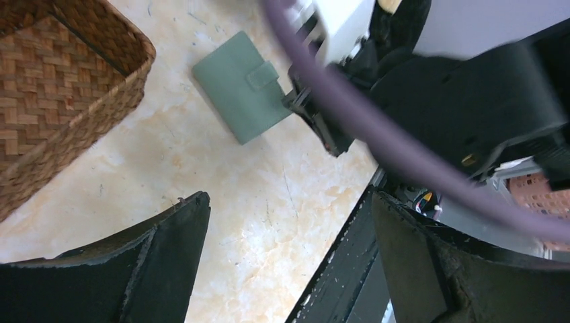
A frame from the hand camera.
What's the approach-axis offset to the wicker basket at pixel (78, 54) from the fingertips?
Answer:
17.3 cm
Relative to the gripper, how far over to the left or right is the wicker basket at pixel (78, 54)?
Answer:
20.2 cm left
